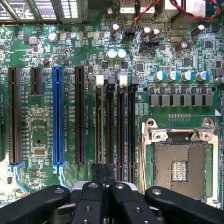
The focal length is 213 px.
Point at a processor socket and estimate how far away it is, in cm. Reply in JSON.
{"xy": [179, 167], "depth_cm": 20.1}
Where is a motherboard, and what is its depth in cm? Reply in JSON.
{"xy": [35, 125], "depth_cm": 20.0}
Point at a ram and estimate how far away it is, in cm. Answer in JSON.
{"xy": [109, 134], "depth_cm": 19.9}
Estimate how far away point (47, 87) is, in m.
0.20
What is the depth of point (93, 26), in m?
0.20
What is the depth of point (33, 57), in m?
0.20
